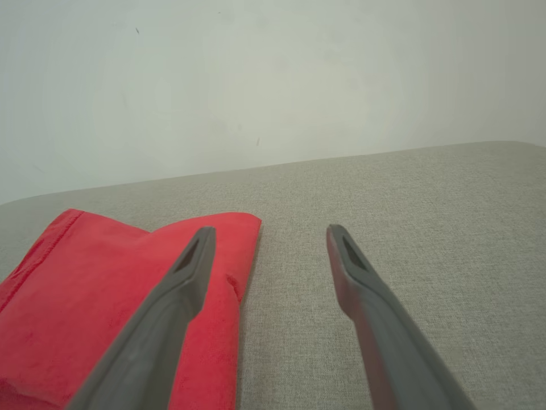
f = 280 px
front-most of the spot at column 293, row 153, the spot at column 152, row 344 = spot at column 152, row 344
the spot at column 472, row 134 z-depth (centimetres) = 54.9
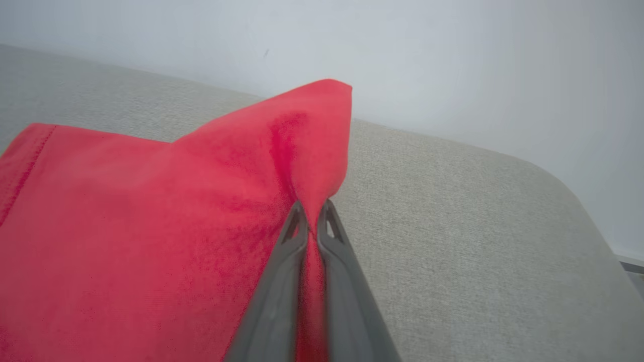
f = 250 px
front-most of the spot at column 227, row 73, the spot at column 529, row 213 = spot at column 529, row 213
the spot at column 581, row 52 z-depth (centimetres) = 32.3
